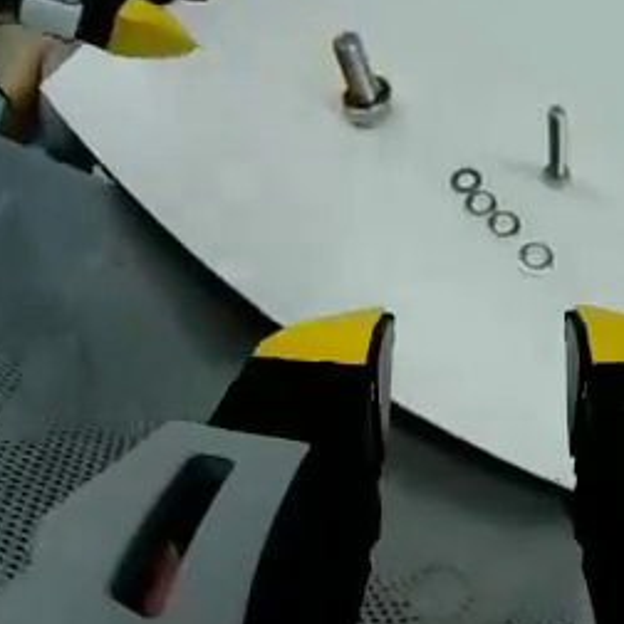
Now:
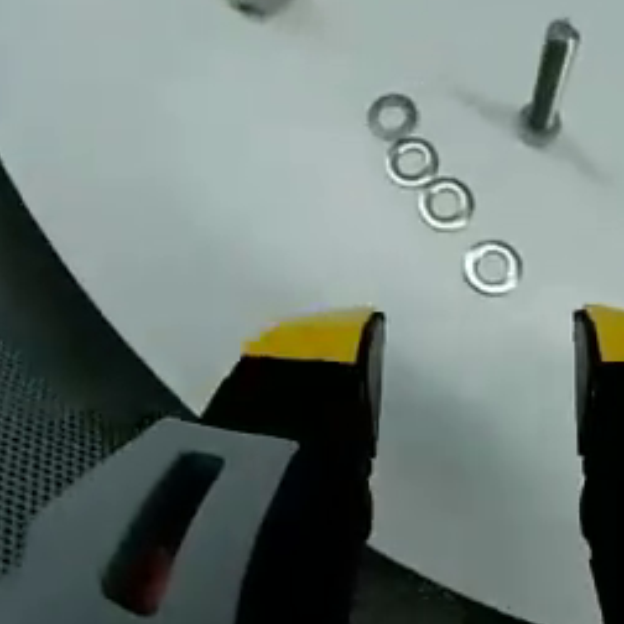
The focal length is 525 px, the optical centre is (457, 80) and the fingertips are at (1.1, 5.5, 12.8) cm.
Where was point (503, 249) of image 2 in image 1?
[541, 248]
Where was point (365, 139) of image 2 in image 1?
[448, 197]
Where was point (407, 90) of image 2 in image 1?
[474, 164]
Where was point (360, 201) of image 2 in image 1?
[450, 231]
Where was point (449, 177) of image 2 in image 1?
[504, 211]
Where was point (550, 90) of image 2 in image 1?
[557, 152]
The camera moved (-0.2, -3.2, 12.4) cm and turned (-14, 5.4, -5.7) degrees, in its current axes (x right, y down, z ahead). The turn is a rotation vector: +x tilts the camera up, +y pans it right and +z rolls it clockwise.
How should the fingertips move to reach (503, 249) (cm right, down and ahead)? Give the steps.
Match in image 1: (541, 248)
Lens distortion: small
With the camera's turn undone = (541, 248) rotated by (14, -5.4, 5.7) degrees = (478, 118)
Disparity in y = 118 − 249 = -131 px
Pixels from centre = 118 − 80 = 38 px
Depth = (focal length × move down − pixels from centre × move ahead) / disparity = (525 × (-3.2) − 38 × 12.4) / (-131) = (-1680 − 471.2) / (-131) = -2151.2 / (-131) = 16.4 cm
Right of the camera ≈ 1.5 cm
Down from the camera ≈ 5.5 cm
Offset = (right, down, depth) − fingertips = (1.5, 5.5, 16.4) − (1.1, 5.5, 12.8) = (0.4, 0.0, 3.6) cm
Between the fingers? no
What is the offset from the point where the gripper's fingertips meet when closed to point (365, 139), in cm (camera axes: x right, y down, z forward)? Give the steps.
Match in image 1: (448, 197)
Lens distortion: small
With the camera's turn undone = (448, 197) rotated by (14, -5.4, 5.7) degrees = (394, 63)
Disparity in y = 63 − 139 = -76 px
Pixels from centre = 63 − 80 = -17 px
Depth = (focal length × move down − pixels from centre × move ahead) / disparity = (525 × (-3.2) − (-17) × 12.4) / (-76) = (-1680 − (-210.8)) / (-76) = -1469.2 / (-76) = 19.3 cm
Right of the camera = (x − centre x) × depth / focal length = (365 − 457) × 19.3 / 525 = -3.4 cm
Down from the camera = (y − centre y) × depth / focal length = (139 − 80) × 19.3 / 525 = 2.2 cm
Offset = (right, down, depth) − fingertips = (-3.4, 2.2, 19.3) − (1.1, 5.5, 12.8) = (-4.5, -3.3, 6.5) cm
Between the fingers? no
